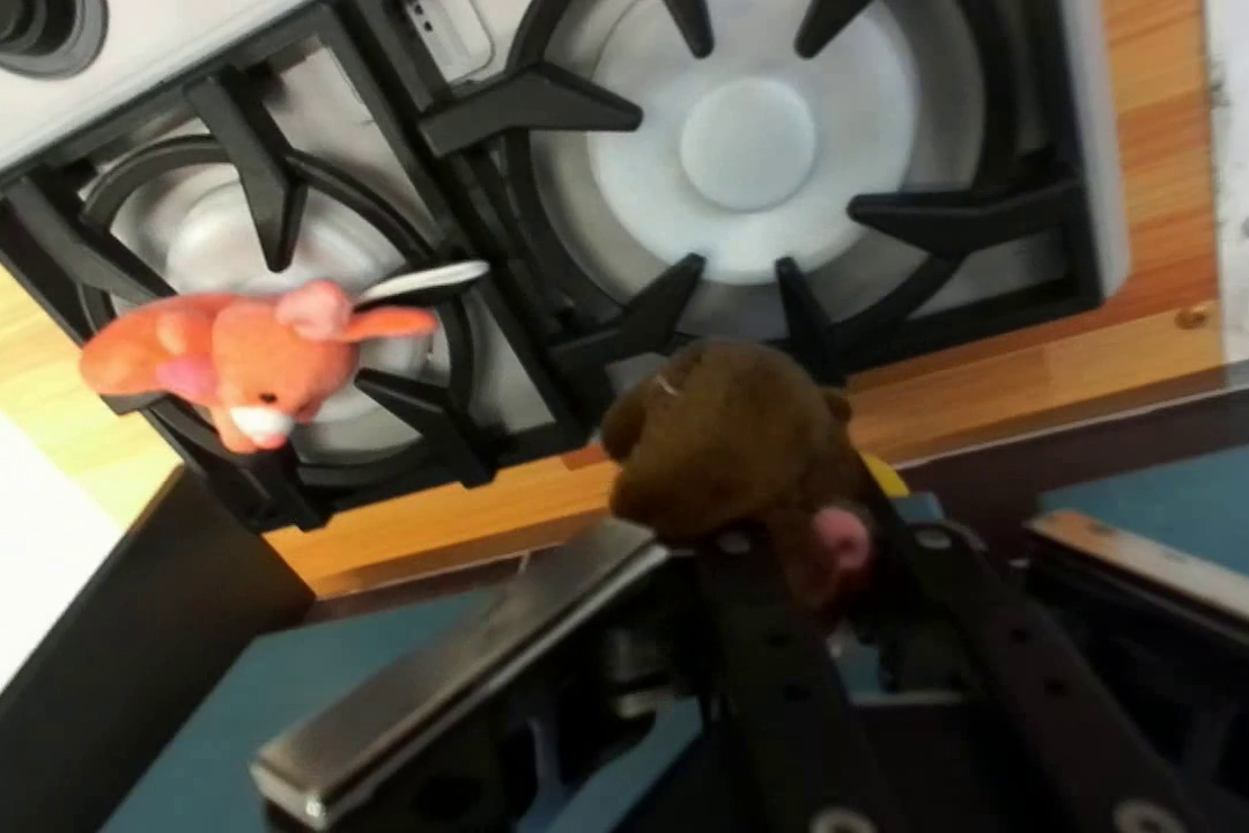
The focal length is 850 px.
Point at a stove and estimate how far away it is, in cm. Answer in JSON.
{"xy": [802, 175], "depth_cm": 19.4}
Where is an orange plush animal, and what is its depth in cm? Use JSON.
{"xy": [246, 354], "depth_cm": 20.4}
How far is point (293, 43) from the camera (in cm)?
19.6
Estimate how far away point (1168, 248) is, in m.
0.218
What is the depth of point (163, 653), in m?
0.284
